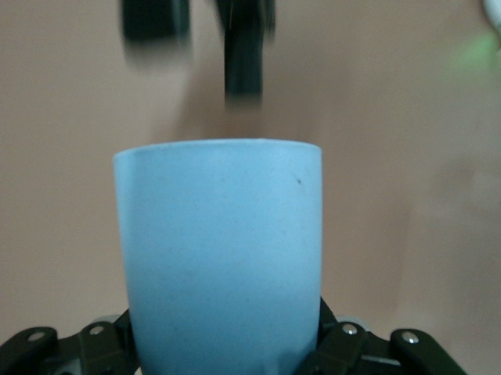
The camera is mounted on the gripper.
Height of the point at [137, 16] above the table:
260 mm.
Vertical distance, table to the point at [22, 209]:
0 mm.
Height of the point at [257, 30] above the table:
224 mm.
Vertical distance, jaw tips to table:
292 mm.
